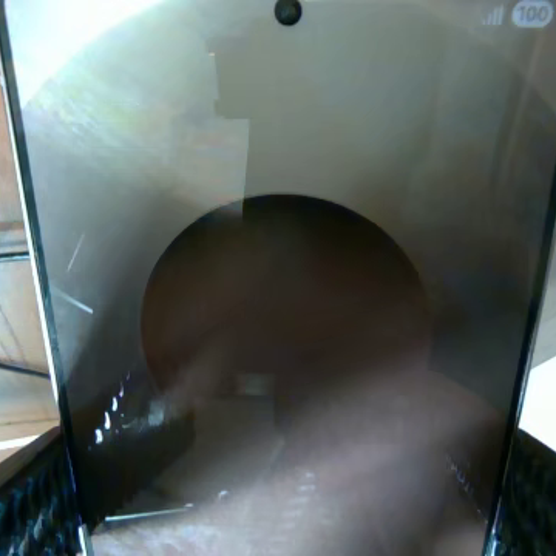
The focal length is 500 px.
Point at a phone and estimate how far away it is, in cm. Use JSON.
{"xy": [292, 155], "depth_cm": 7.2}
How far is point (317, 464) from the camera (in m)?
0.086
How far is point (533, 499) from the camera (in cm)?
7.7
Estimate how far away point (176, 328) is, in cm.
7.9
